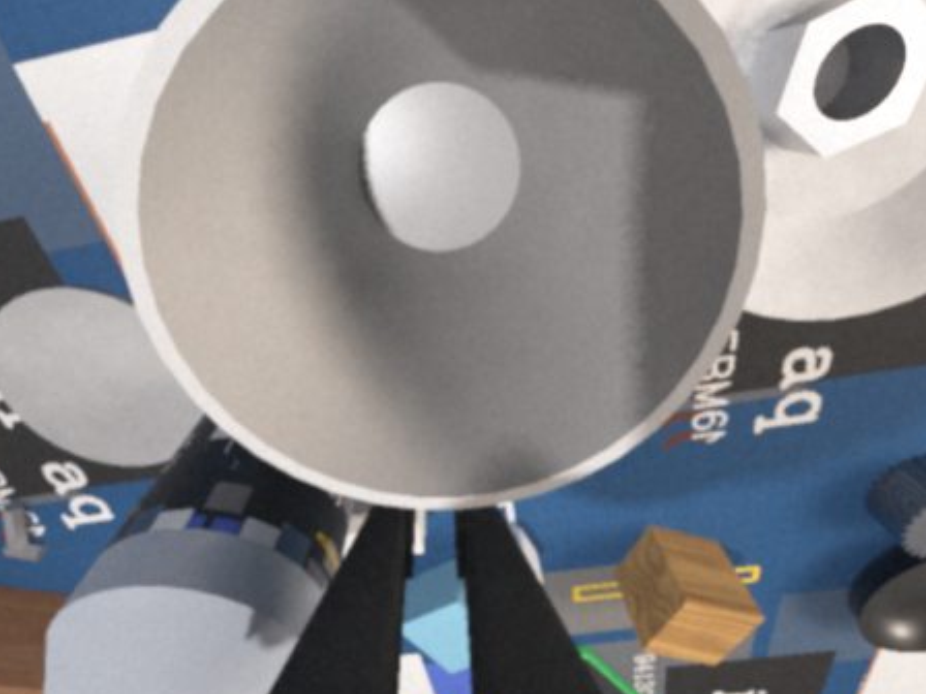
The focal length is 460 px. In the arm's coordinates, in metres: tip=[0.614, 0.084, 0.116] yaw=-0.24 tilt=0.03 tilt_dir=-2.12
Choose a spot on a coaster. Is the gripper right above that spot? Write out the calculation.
Coaster: at (89, 376)
Spot straight below the gripper: (436, 347)
Offset right in the image ≈ -0.152 m
Offset up in the image ≈ -0.013 m
Image right, in the arm's axes = (cos(yaw), sin(yaw)) = (cos(-0.24), sin(-0.24)) = (0.971, -0.238)
Image up, in the arm's axes = (-sin(yaw), cos(yaw)) = (0.238, 0.971)
Move = offset right * image right + offset up * image up = -0.152 * (0.971, -0.238) + (-0.013) * (0.238, 0.971) = (-0.151, 0.024) m
New position = tip + move = (0.614, 0.084) + (-0.151, 0.024) = (0.463, 0.108) m
Distance to move = sqrt((-0.151)^2 + 0.024^2) = 0.153 m
Lined up (within 0.02 m)? 0.153 >= 0.02, so no
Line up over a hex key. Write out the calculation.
Hex key: at (19, 533)
Spot straight below the gripper: (436, 347)
Offset right in the image ≈ -0.221 m
Offset up in the image ≈ -0.111 m
Image right, in the arm's axes = (cos(yaw), sin(yaw)) = (cos(-0.24), sin(-0.24)) = (0.971, -0.238)
Image up, in the arm's axes = (-sin(yaw), cos(yaw)) = (0.238, 0.971)
Move = offset right * image right + offset up * image up = -0.221 * (0.971, -0.238) + (-0.111) * (0.238, 0.971) = (-0.241, -0.055) m
New position = tip + move = (0.614, 0.084) + (-0.241, -0.055) = (0.373, 0.029) m
Distance to move = sqrt((-0.241)^2 + (-0.055)^2) = 0.247 m
Lined up to begin with (within 0.02 m)? 0.247 >= 0.02, so no
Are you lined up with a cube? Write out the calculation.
Cube: at (685, 597)
Spot straight below the gripper: (436, 347)
Offset right in the image ≈ 0.115 m
Offset up in the image ≈ -0.110 m
Image right, in the arm's axes = (cos(yaw), sin(yaw)) = (cos(-0.24), sin(-0.24)) = (0.971, -0.238)
Image up, in the arm's axes = (-sin(yaw), cos(yaw)) = (0.238, 0.971)
Move = offset right * image right + offset up * image up = 0.115 * (0.971, -0.238) + (-0.110) * (0.238, 0.971) = (0.085, -0.134) m
New position = tip + move = (0.614, 0.084) + (0.085, -0.134) = (0.699, -0.050) m
Distance to move = sqrt(0.085^2 + (-0.134)^2) = 0.159 m
Lined up (within 0.02 m)? 0.159 >= 0.02, so no
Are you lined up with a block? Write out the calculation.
Block: at (439, 616)
Spot straight below the gripper: (436, 347)
Offset right in the image ≈ 0.002 m
Offset up in the image ≈ -0.151 m
Image right, in the arm's axes = (cos(yaw), sin(yaw)) = (cos(-0.24), sin(-0.24)) = (0.971, -0.238)
Image up, in the arm's axes = (-sin(yaw), cos(yaw)) = (0.238, 0.971)
Move = offset right * image right + offset up * image up = 0.002 * (0.971, -0.238) + (-0.151) * (0.238, 0.971) = (-0.034, -0.147) m
New position = tip + move = (0.614, 0.084) + (-0.034, -0.147) = (0.580, -0.063) m
Distance to move = sqrt((-0.034)^2 + (-0.147)^2) = 0.151 m
Lined up (within 0.02 m)? 0.151 >= 0.02, so no
